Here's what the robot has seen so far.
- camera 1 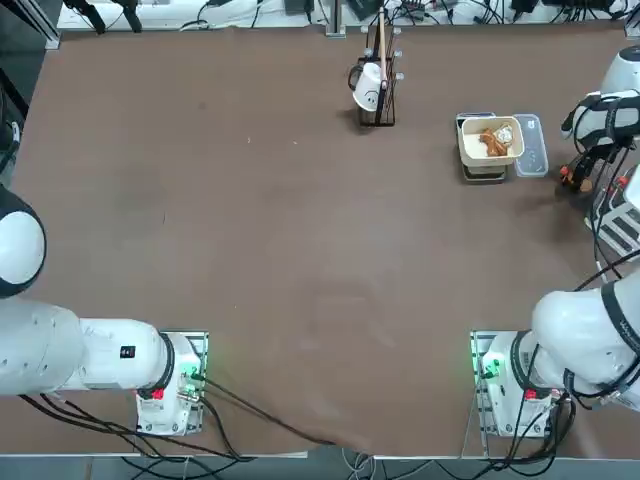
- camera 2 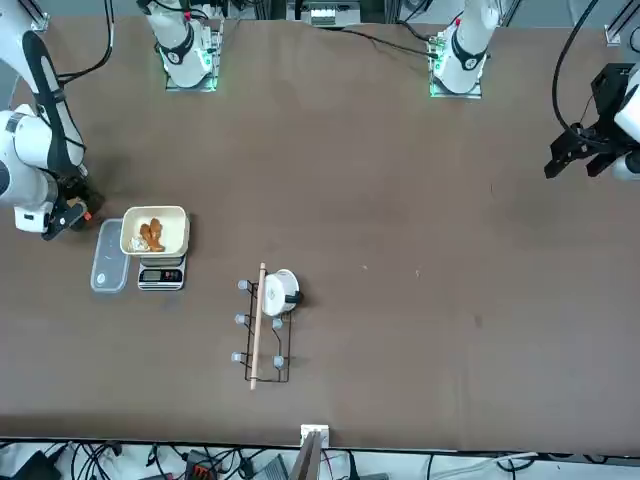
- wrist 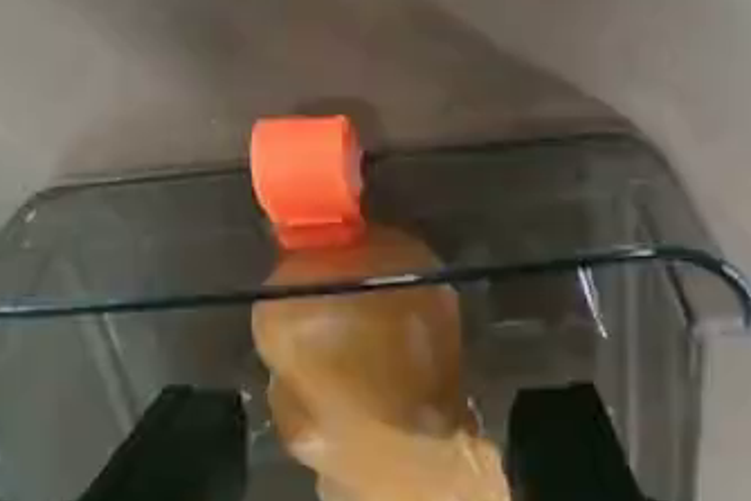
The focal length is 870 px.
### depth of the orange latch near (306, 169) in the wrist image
It's about 5.3 inches away.

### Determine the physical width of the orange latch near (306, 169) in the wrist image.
Probably around 0.7 inches.

